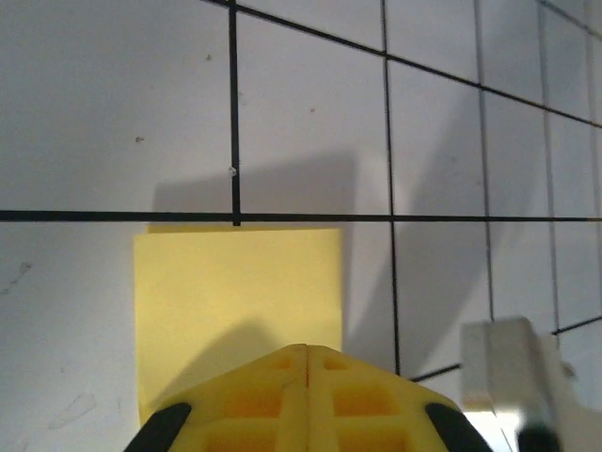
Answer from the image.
Along the gripper's forward direction, how far do the fingertips have left to the sheet @ [236, 283] (centimetres)? -> 7.2 centimeters
From the jaws, how far left or right is the sheet @ [236, 283] (centimetres)? -> left by 3.0 centimeters
